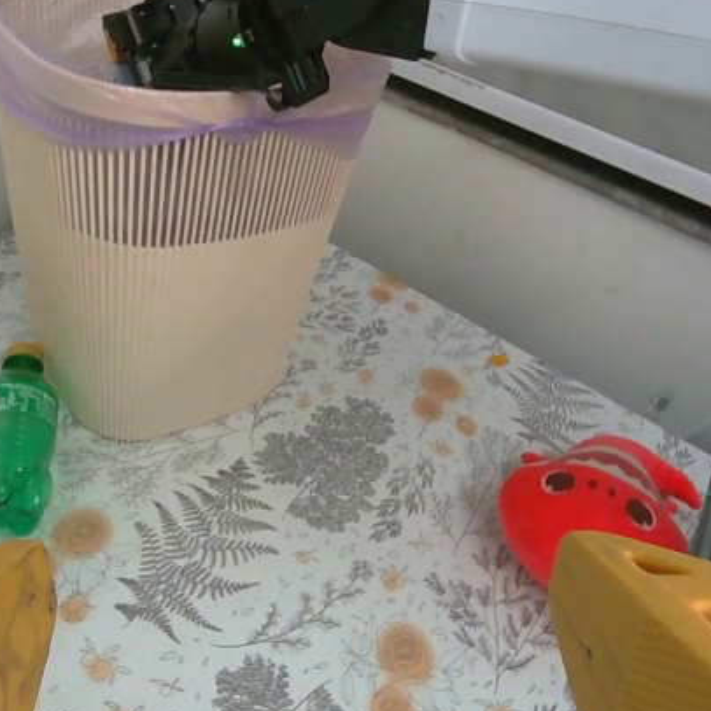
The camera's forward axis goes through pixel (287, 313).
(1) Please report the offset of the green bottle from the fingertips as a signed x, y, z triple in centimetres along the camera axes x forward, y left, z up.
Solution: (34.8, 18.6, -7.7)
